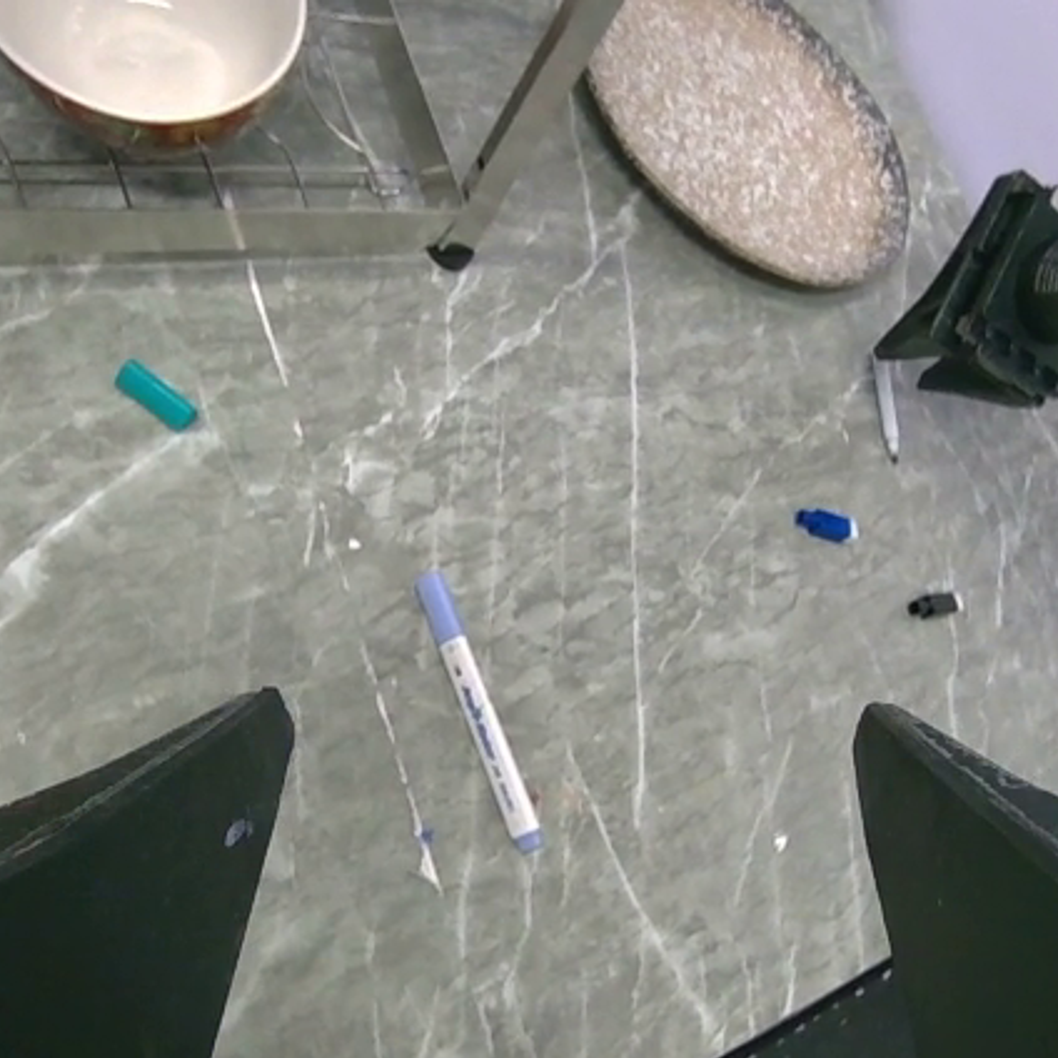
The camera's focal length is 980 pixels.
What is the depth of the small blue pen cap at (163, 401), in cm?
35.9
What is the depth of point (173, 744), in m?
0.118
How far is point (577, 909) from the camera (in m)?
0.408
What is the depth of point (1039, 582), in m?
0.660
